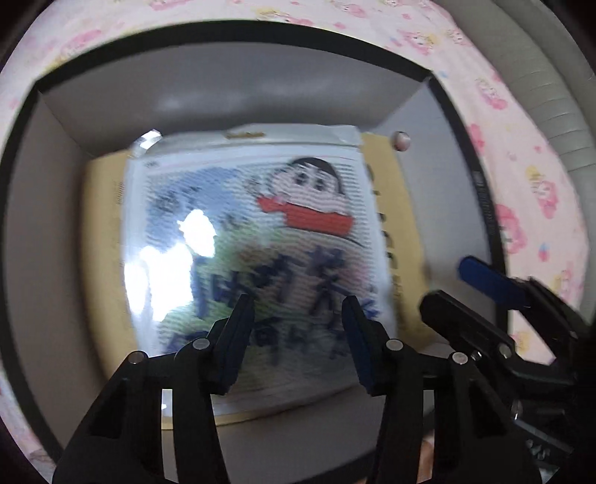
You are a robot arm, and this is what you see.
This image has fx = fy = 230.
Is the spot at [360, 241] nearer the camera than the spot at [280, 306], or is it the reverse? spot at [280, 306]
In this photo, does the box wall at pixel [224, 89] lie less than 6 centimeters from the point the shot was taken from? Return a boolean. False
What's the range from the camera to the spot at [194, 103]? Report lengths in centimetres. 13.3
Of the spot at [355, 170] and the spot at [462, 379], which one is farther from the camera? spot at [355, 170]
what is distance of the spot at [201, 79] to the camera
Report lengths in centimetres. 11.3
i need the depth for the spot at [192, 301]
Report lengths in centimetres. 11.6
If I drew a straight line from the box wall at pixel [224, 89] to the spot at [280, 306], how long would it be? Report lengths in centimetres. 15.1
